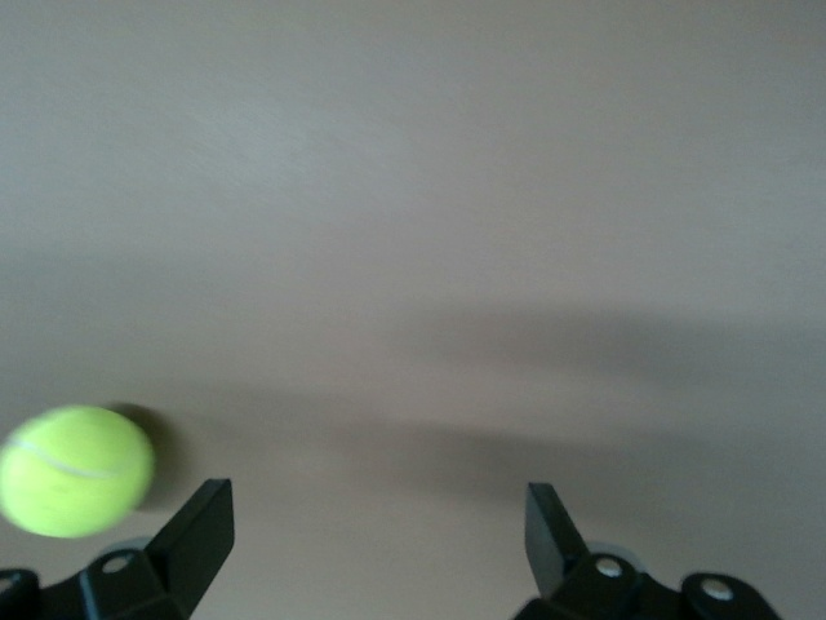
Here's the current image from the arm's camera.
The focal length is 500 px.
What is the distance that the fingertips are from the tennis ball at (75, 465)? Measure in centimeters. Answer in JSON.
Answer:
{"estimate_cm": 16.9}
